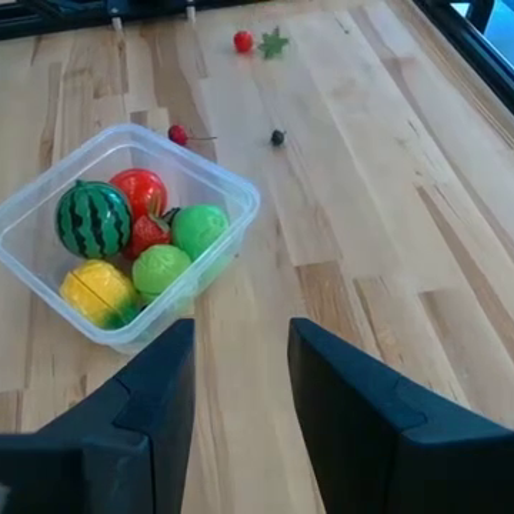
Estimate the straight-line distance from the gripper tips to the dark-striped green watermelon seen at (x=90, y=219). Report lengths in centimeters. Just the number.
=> 28.1
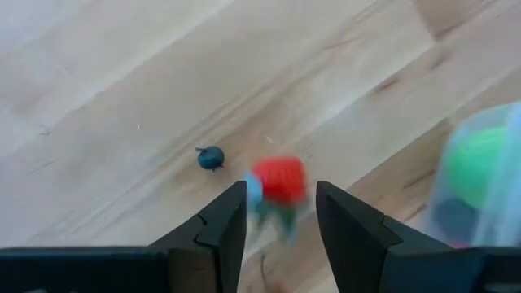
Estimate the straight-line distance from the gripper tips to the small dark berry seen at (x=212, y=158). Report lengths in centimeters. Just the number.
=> 5.9
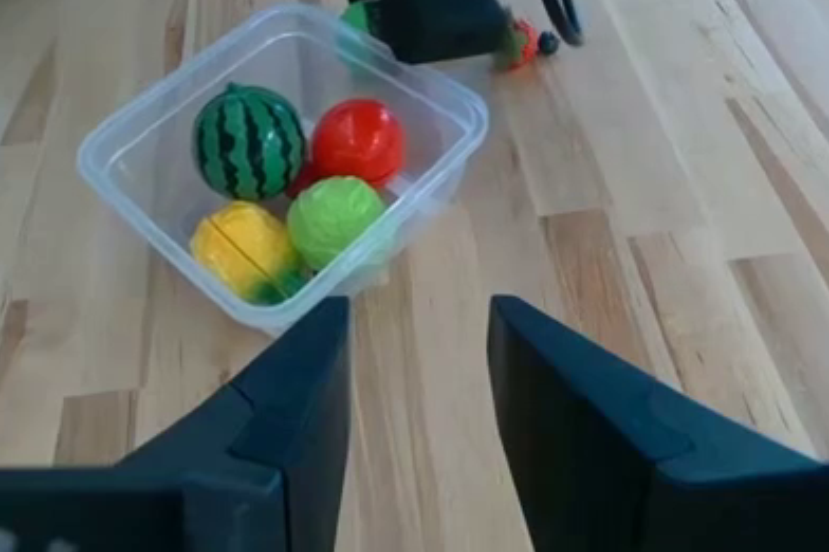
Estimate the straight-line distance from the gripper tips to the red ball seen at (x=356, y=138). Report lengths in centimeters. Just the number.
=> 28.5
